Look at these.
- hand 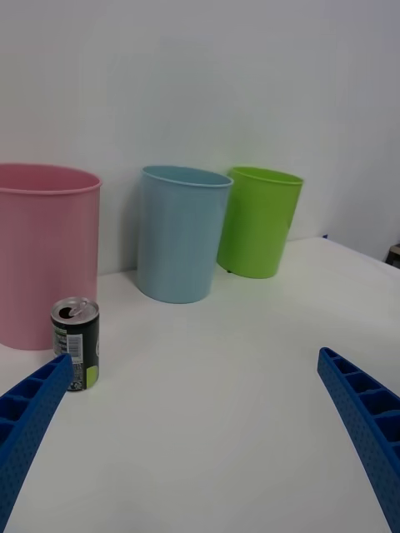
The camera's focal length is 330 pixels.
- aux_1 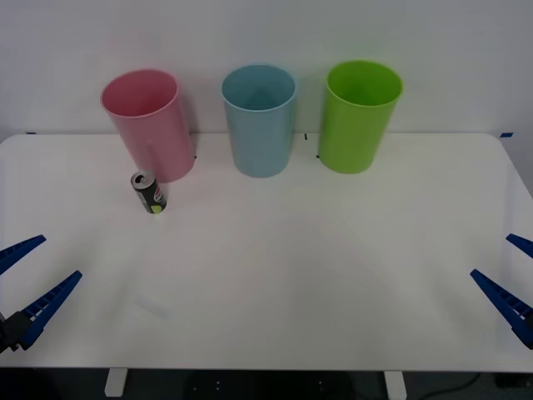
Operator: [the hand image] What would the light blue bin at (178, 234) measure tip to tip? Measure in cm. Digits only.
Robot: 26.6
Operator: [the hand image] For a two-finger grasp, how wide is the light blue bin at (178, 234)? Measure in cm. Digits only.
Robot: 14.7
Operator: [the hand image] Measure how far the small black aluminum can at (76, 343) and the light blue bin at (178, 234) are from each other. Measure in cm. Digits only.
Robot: 25.2
